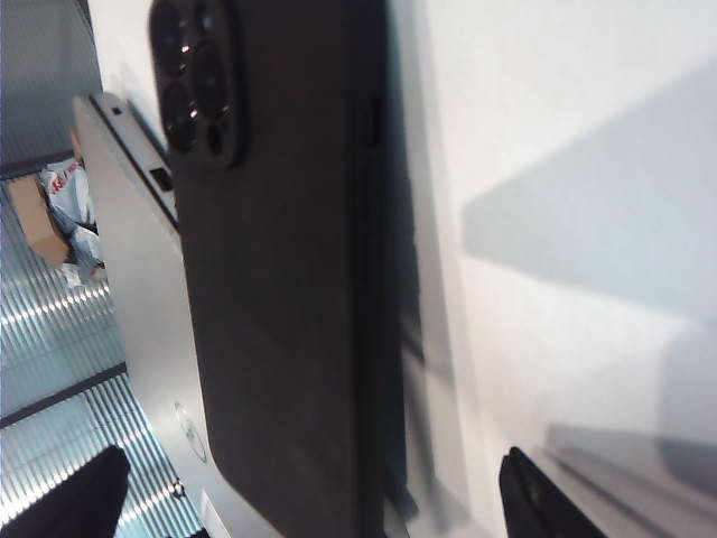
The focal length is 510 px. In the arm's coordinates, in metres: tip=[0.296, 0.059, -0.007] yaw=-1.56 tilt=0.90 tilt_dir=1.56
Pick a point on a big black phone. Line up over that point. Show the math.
Big black phone: pixel (270, 84)
Going straight down, the gripper lands at: (455, 382)
Gap right in the image: about -0.051 m
Gap up in the image: about 0.058 m
Image right, in the arm's axes = (cos(yaw), sin(yaw)) = (cos(-1.56), sin(-1.56)) = (0.011, -1.000)
Image up, in the arm's axes = (-sin(yaw), cos(yaw)) = (1.000, 0.011)
Move = gap right * image right + gap up * image up = -0.051 * (0.011, -1.000) + 0.058 * (1.000, 0.011) = (0.057, 0.052) m
New position = tip + move = (0.296, 0.059) + (0.057, 0.052) = (0.353, 0.111) m
Length of the move = sqrt(0.057^2 + 0.052^2) = 0.077 m
Lined up before the move (within 0.02 m)? 0.077 >= 0.02, so no
